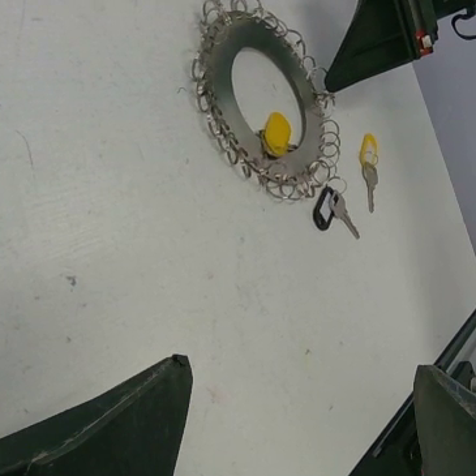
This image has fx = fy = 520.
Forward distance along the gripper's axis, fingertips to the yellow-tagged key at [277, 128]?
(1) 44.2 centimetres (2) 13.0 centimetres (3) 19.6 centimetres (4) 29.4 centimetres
4
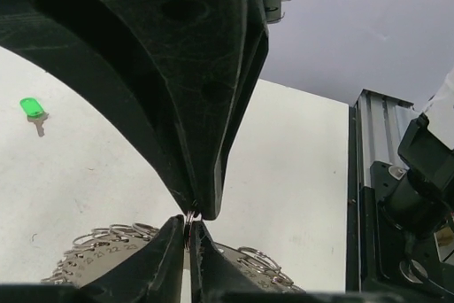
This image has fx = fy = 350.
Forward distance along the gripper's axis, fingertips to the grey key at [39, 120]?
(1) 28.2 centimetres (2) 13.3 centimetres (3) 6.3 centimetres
1
